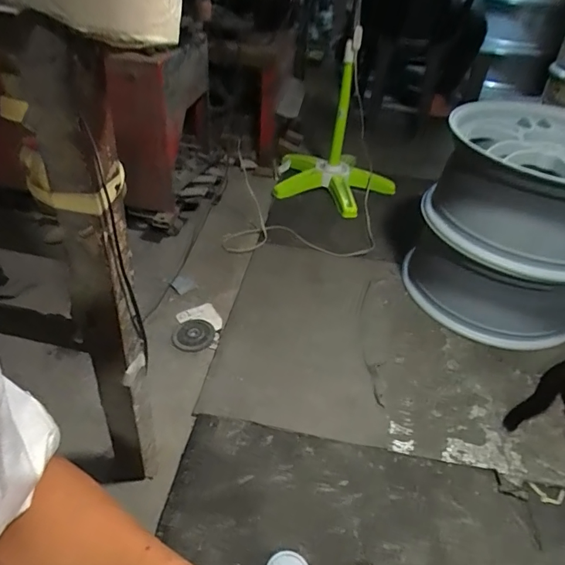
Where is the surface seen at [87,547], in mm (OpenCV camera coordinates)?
(-127, 173, 288)

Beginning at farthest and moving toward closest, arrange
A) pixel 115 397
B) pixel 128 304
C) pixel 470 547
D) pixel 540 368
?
pixel 540 368, pixel 470 547, pixel 115 397, pixel 128 304

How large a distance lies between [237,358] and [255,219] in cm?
61.5

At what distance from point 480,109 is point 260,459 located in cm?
97.1

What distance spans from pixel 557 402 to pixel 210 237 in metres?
1.04

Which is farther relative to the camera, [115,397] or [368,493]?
[368,493]

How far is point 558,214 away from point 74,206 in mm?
861

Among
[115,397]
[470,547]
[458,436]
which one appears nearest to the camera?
[115,397]

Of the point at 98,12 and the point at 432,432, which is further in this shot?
the point at 432,432

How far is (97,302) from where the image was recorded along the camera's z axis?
1.687 feet

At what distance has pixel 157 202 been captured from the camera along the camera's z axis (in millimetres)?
1308

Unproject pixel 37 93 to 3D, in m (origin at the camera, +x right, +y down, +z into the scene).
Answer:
(-0.211, -0.163, 0.381)

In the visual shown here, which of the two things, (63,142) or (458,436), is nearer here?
(63,142)

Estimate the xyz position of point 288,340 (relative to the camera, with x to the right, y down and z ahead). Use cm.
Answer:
(1.3, 13.6, 104.4)

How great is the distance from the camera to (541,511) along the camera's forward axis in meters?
0.75

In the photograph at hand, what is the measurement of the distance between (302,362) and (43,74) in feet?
2.48

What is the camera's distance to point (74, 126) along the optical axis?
393mm

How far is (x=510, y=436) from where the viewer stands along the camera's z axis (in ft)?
2.84

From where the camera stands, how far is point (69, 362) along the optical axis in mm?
1004

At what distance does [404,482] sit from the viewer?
78.8 cm

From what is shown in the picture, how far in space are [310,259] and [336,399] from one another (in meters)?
0.52

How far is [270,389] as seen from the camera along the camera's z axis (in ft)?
3.06

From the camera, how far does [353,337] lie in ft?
3.43
